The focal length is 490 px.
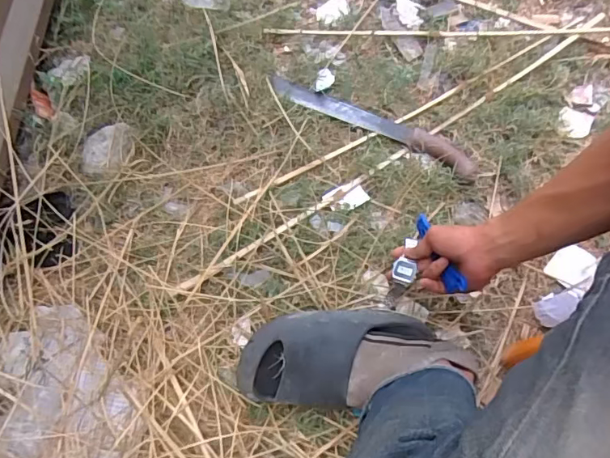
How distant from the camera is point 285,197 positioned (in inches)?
31.64

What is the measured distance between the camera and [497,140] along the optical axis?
81.6cm

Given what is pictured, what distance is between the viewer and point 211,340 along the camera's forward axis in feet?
2.214

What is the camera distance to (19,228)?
761 mm

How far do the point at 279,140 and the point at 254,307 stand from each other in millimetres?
303

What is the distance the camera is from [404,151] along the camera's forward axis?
0.834 m

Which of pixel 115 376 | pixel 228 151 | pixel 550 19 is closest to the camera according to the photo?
pixel 115 376

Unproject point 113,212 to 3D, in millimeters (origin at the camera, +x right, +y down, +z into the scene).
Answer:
(-311, -27, 796)

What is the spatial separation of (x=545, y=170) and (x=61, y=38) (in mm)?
917

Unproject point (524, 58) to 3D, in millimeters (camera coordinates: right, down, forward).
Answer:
(401, -311, 894)

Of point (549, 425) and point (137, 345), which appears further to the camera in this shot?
point (137, 345)

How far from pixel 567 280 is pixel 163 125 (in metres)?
0.691

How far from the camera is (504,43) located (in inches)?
35.80

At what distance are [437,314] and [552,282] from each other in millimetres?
188

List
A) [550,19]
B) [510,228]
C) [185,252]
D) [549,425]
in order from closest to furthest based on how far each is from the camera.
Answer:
[549,425], [510,228], [185,252], [550,19]

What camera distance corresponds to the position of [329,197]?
2.666ft

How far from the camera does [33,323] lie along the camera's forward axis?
70.0 centimetres

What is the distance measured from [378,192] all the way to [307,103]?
217mm

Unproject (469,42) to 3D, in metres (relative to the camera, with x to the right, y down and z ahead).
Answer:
(0.303, -0.344, 0.901)

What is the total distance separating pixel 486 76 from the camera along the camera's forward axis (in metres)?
0.881

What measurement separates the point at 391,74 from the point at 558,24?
1.153ft

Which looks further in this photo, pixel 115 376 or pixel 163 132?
pixel 163 132

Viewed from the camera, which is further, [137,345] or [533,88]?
[533,88]
